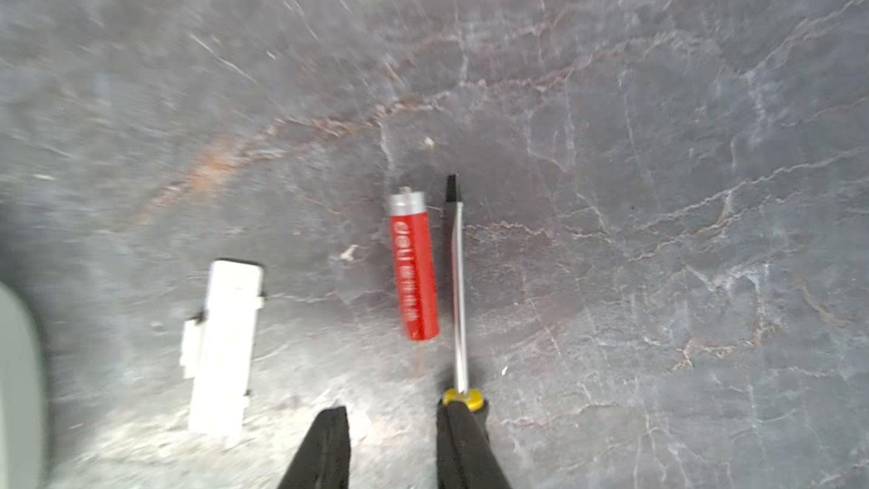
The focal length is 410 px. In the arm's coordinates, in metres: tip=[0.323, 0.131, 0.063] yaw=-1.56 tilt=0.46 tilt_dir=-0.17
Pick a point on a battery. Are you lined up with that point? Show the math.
Battery: at (407, 202)
Going straight down, the gripper lands at: (382, 352)
Error right in the image: about 0.008 m
Error up in the image: about 0.052 m
Image right, in the arm's axes = (cos(yaw), sin(yaw)) = (cos(-1.56), sin(-1.56)) = (0.011, -1.000)
Image up, in the arm's axes = (-sin(yaw), cos(yaw)) = (1.000, 0.011)
Move = error right * image right + error up * image up = 0.008 * (0.011, -1.000) + 0.052 * (1.000, 0.011) = (0.052, -0.007) m
New position = tip + move = (0.323, 0.131) + (0.052, -0.007) = (0.375, 0.124) m
Length of the move = sqrt(0.052^2 + (-0.007)^2) = 0.052 m
Lined up (within 0.02 m)? 0.052 >= 0.02, so no
